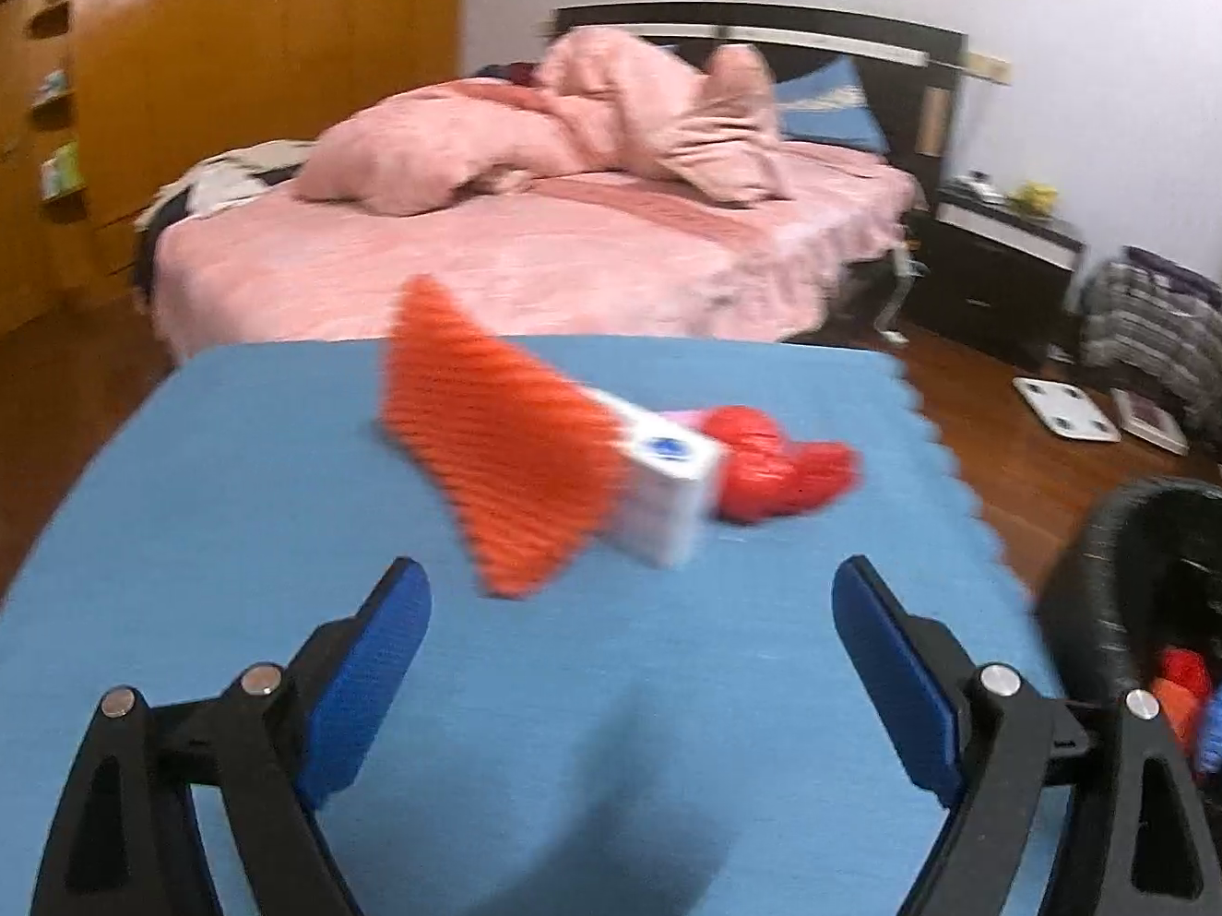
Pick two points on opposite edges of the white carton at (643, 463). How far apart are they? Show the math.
Actual span ≈ 6.4 cm
Endpoints: (615, 546), (661, 413)
Span in pixels = √((661 - 615)² + (546 - 413)²) = 141 px
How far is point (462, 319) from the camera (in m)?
0.244
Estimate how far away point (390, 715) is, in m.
0.177
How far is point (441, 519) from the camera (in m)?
0.263
